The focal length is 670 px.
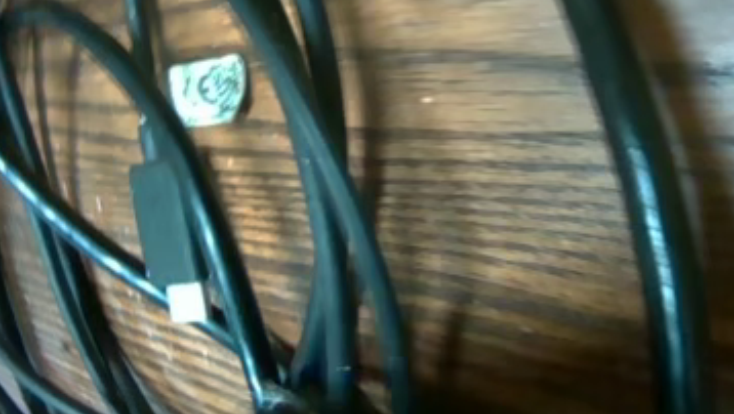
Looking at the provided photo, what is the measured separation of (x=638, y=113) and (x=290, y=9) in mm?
48

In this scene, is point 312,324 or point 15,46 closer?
point 312,324

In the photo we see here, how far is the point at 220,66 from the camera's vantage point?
0.333 feet

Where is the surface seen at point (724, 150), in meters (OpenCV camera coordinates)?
(0.035, -0.005, 0.064)

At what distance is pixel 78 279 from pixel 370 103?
9.2cm

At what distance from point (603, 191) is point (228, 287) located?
5.7 cm

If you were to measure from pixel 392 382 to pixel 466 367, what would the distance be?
11 millimetres

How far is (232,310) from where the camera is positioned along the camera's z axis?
0.102 metres

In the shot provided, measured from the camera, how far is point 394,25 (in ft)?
0.268

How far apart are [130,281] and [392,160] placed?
56 mm

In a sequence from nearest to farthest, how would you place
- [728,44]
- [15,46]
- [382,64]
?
[728,44] → [382,64] → [15,46]

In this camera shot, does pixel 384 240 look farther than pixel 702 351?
Yes

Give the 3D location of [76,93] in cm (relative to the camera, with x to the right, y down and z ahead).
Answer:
(-5.7, -2.3, 13.0)

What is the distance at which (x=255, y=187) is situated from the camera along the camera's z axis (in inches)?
4.22

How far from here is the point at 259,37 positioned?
0.267 feet

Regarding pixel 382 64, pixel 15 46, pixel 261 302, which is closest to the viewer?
pixel 382 64

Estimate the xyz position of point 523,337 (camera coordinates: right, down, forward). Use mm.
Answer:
(20, 16, 85)

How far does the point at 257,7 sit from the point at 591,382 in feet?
0.201

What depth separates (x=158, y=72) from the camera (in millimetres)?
112

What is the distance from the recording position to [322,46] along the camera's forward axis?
0.082 meters

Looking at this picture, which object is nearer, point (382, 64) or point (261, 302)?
point (382, 64)

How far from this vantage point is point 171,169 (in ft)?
0.343

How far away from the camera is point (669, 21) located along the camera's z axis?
0.063 meters
